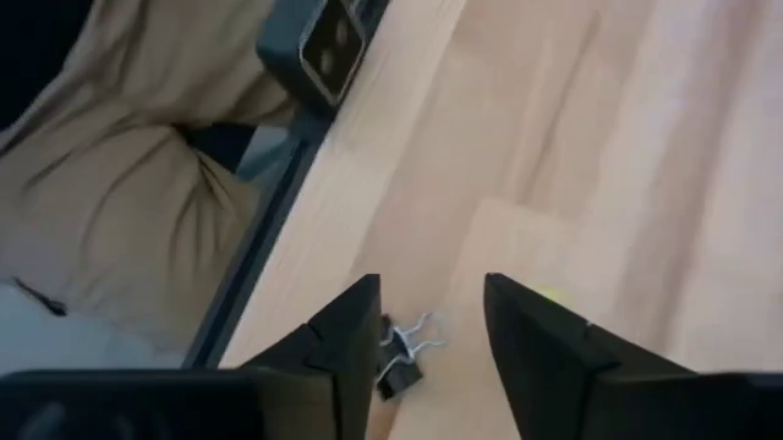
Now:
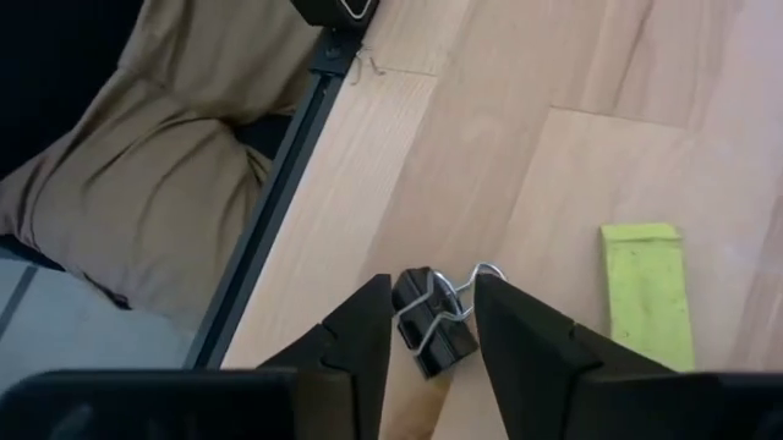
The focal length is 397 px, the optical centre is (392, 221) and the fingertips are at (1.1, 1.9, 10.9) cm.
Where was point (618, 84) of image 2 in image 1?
[530, 181]
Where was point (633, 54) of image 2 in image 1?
[543, 156]
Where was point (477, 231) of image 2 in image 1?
[426, 284]
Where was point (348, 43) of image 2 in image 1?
[323, 117]
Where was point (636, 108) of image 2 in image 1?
[541, 201]
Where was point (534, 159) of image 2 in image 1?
[469, 233]
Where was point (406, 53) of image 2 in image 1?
[371, 136]
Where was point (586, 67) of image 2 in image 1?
[509, 165]
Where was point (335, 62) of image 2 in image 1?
[312, 131]
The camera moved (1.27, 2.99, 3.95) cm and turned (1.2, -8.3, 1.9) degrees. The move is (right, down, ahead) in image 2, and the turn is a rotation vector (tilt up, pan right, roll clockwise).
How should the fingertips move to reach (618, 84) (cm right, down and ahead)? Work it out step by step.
Match in image 1: (530, 181)
Lens distortion: small
With the camera's turn undone = (530, 181) rotated by (-1.2, 8.3, -1.9) degrees = (597, 181)
Parallax in y = 181 - 84 = 97 px
Pixels from centre = 181 - 221 = -40 px
Depth = (focal length * move down - pixels from centre * move ahead) / parallax = (397 * 2.99 - (-40) * 3.95) / 97 = (1187.03 - (-158)) / 97 = 1345.03 / 97 = 13.9 cm
Right of the camera = (x - centre x) * depth / focal length = (618 - 392) * 13.9 / 397 = 7.9 cm
Down from the camera = (y - centre y) * depth / focal length = (84 - 221) * 13.9 / 397 = -4.8 cm
Offset = (right, down, depth) - fingertips = (7.9, -4.8, 13.9) - (1.1, 1.9, 10.9) = (6.8, -6.7, 3.0) cm
Would closing now pinch that exact spot? no
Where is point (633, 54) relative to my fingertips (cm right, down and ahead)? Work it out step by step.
Match in image 1: (543, 156)
Lens distortion: small
With the camera's turn undone = (543, 156) rotated by (-1.2, 8.3, -1.9) degrees = (610, 154)
Parallax in y = 154 - 54 = 100 px
Pixels from centre = 154 - 221 = -67 px
Depth = (focal length * move down - pixels from centre * move ahead) / parallax = (397 * 2.99 - (-67) * 3.95) / 100 = (1187.03 - (-264.65)) / 100 = 1451.68 / 100 = 14.5 cm
Right of the camera = (x - centre x) * depth / focal length = (633 - 392) * 14.5 / 397 = 8.8 cm
Down from the camera = (y - centre y) * depth / focal length = (54 - 221) * 14.5 / 397 = -6.1 cm
Offset = (right, down, depth) - fingertips = (8.8, -6.1, 14.5) - (1.1, 1.9, 10.9) = (7.7, -8.0, 3.6) cm
Would closing now pinch that exact spot? no
